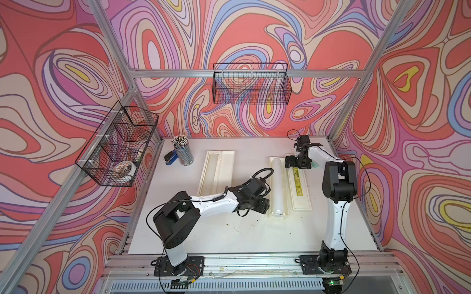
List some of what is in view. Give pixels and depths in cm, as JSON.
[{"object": "blue stapler", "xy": [170, 157], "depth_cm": 107.1}, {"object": "pencil cup", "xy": [180, 142], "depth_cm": 95.0}, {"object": "tape roll in basket", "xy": [127, 167], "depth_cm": 74.4}]
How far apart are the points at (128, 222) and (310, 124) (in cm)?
121.1
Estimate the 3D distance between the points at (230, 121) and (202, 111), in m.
0.184
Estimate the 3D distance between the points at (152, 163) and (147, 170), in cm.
5.4
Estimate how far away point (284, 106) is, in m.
1.097
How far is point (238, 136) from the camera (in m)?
1.254
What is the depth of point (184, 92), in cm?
101.5
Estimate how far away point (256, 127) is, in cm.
121.1
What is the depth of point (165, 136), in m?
1.252
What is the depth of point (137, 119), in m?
0.990
